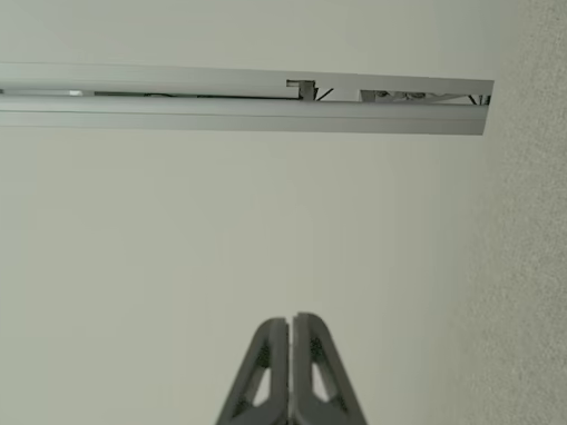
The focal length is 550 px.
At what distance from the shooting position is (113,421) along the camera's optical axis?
0.887 m

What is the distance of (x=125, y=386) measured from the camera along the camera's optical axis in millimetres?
855

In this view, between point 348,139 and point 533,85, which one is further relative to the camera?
point 348,139

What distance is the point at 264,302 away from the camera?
2.588ft

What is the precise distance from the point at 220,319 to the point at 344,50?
0.415 metres

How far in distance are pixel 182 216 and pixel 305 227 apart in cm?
16.6

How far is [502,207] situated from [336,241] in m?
0.399

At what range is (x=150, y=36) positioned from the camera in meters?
0.642

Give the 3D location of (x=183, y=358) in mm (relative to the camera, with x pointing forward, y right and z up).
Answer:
(833, -154, -227)

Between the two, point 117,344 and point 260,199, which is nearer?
point 260,199

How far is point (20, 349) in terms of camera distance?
818 millimetres

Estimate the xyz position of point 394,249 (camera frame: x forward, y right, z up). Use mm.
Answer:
(749, 153, -53)

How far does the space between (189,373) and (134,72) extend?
1.520ft

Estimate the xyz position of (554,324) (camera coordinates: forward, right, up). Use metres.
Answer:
(0.269, 0.135, -0.056)

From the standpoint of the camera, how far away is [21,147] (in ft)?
2.237

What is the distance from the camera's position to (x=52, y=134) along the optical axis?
669 mm

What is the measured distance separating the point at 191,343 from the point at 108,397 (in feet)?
0.583

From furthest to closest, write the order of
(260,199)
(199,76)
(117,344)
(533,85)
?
(117,344) → (260,199) → (199,76) → (533,85)

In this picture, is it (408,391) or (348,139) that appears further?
(408,391)

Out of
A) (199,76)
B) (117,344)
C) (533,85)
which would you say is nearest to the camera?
(533,85)

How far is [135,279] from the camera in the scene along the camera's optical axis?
0.772 m

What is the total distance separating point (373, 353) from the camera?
0.823 metres

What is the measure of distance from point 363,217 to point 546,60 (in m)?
0.431
